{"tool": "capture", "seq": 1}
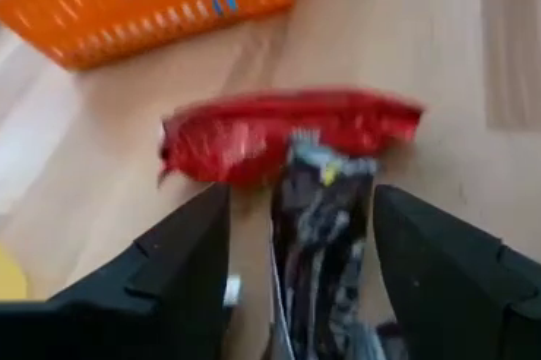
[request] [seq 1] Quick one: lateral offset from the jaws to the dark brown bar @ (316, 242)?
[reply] Centering the tool tip on the dark brown bar @ (316, 242) calls for a sideways translation of 0.4 centimetres right.
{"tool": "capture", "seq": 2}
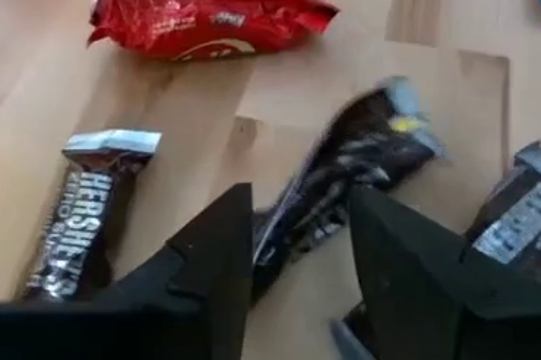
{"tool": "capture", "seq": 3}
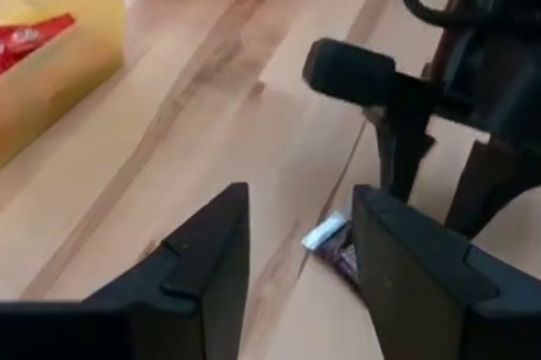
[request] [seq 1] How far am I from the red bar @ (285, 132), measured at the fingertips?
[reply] The Euclidean distance from the gripper fingertips to the red bar @ (285, 132) is 4.1 centimetres.
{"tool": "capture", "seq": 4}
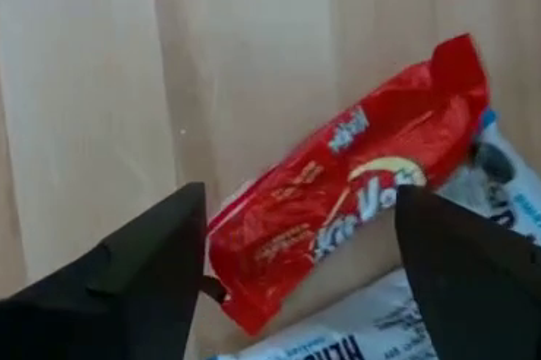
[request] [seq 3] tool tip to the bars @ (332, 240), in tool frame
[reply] Measured from the fingertips in the gripper frame, the bars @ (332, 240) lie 3.2 centimetres right, 10.6 centimetres down and 14.3 centimetres forward.
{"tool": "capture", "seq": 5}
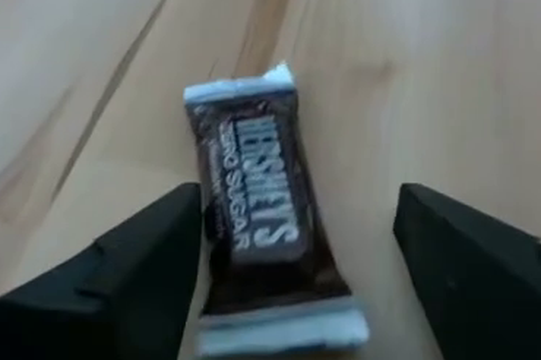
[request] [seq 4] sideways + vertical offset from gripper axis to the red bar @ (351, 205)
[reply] Lining up the fingers on the red bar @ (351, 205) means moving them 1.2 centimetres right and 0.3 centimetres down.
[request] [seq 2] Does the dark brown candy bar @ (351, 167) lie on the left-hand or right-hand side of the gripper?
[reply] To grasp the dark brown candy bar @ (351, 167), the jaws have to slide right.
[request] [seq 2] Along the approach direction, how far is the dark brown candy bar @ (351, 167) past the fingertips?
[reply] The forward distance from the fingertips along the approach axis to the dark brown candy bar @ (351, 167) is 2.3 centimetres.
